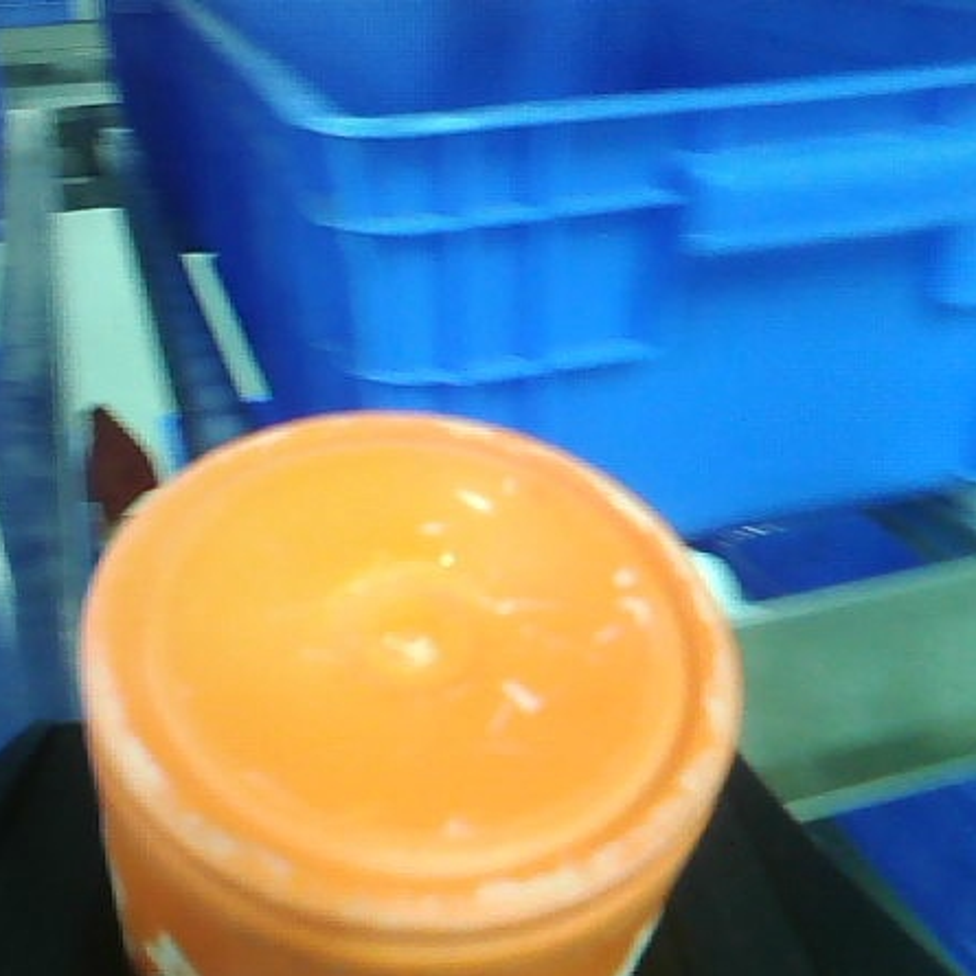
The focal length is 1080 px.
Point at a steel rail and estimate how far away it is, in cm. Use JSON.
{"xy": [906, 661], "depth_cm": 37.4}
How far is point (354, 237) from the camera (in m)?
0.319
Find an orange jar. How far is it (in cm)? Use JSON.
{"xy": [413, 661], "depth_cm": 8.2}
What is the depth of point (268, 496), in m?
0.094
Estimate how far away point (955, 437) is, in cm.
41.3
